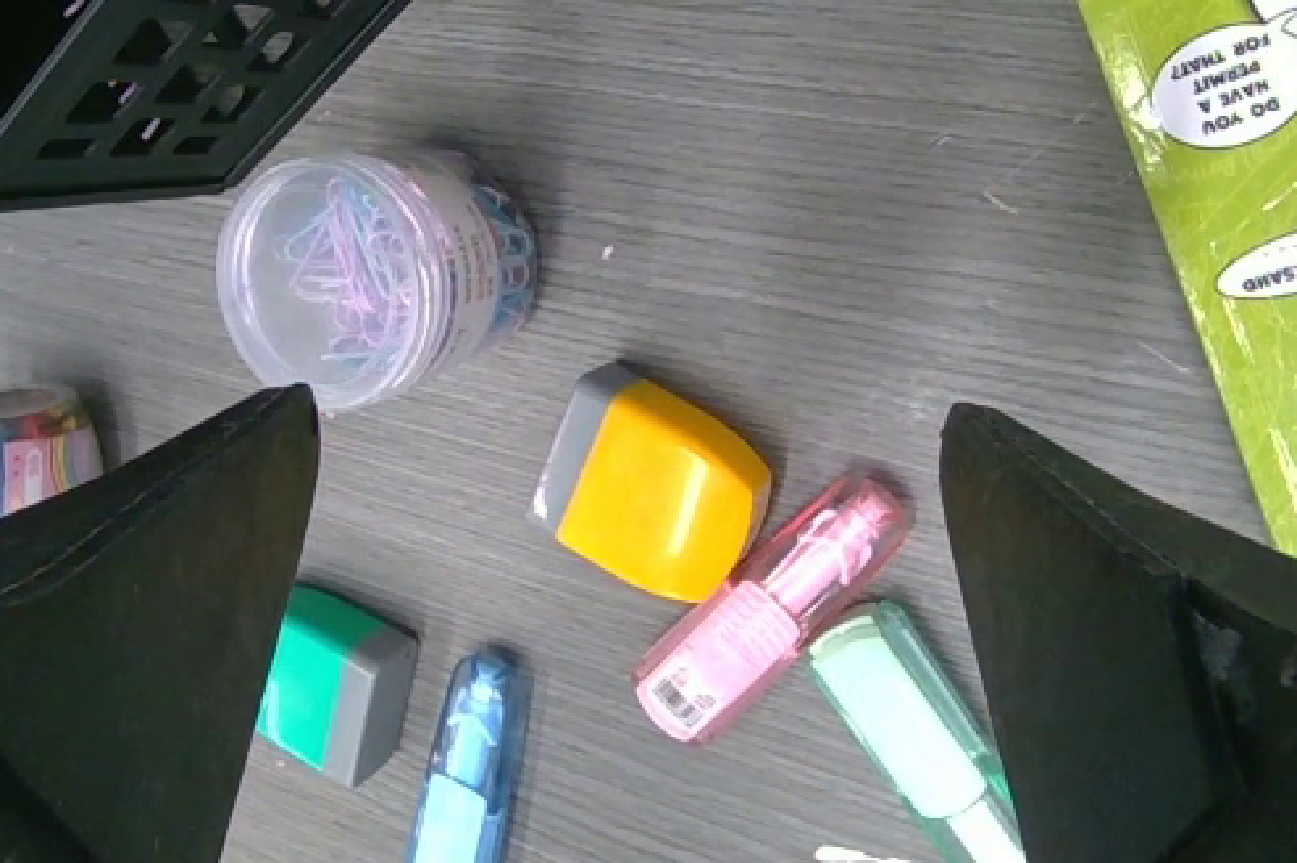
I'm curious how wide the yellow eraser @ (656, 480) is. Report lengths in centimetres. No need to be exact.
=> About 5 centimetres, judging by the image.
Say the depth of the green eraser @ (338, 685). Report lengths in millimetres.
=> Approximately 317 millimetres.
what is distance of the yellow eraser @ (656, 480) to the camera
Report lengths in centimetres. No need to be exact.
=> The depth is 27 centimetres.
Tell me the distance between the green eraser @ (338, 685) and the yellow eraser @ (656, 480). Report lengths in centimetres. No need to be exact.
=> I'd say 12 centimetres.
